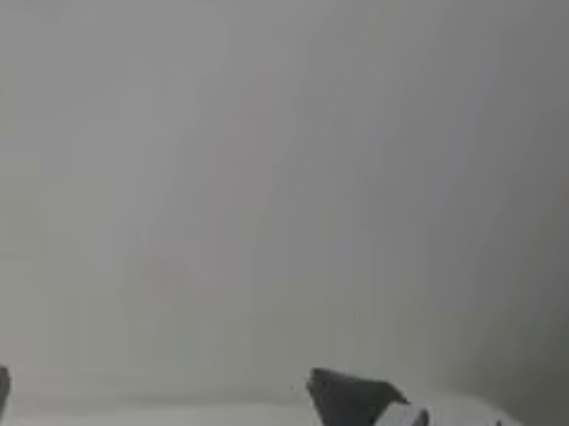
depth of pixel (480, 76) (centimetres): 68.7
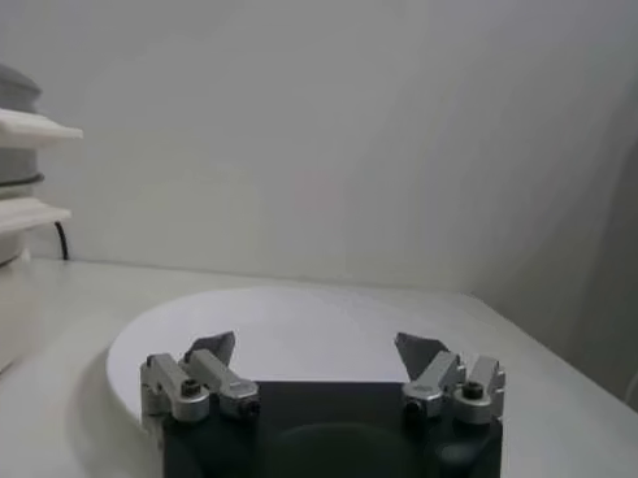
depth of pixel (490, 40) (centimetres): 62.5
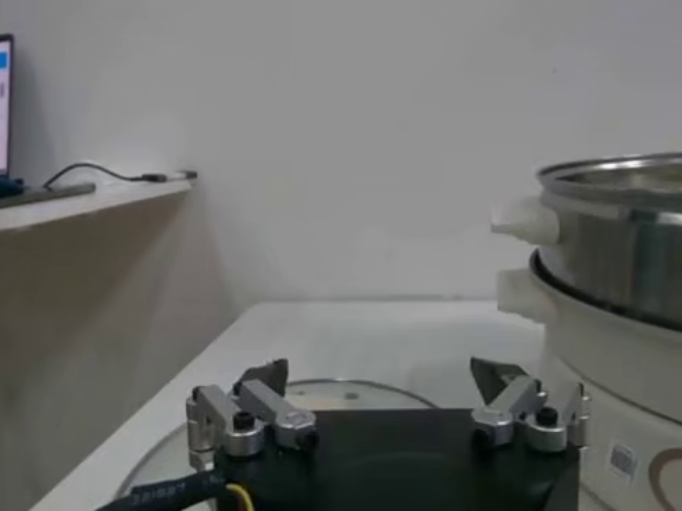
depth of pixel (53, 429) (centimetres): 94.3
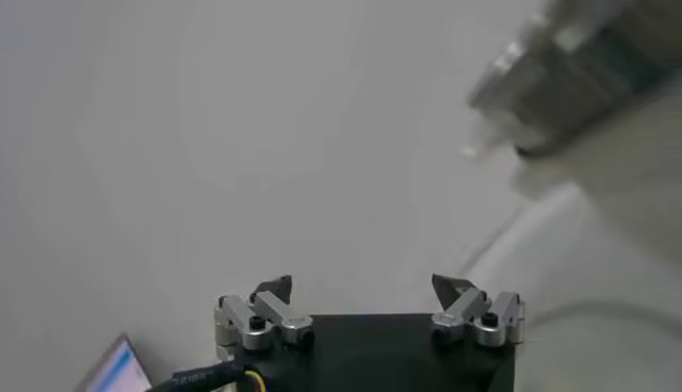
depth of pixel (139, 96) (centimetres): 71.2
